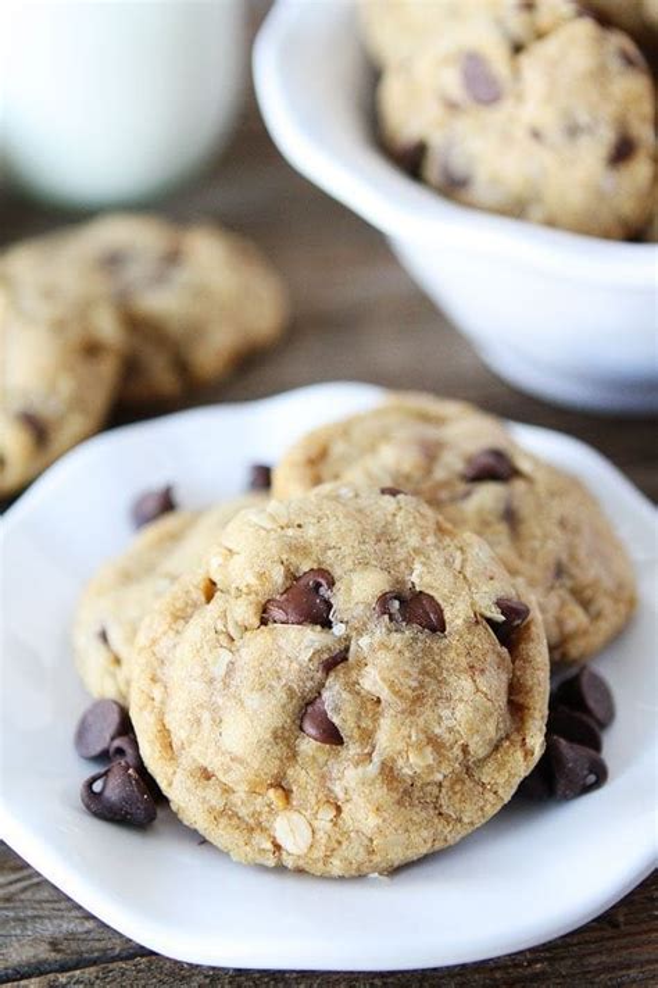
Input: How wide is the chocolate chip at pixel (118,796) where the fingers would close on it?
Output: approximately 1.1 centimetres
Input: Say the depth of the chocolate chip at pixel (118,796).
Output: approximately 27.2 centimetres
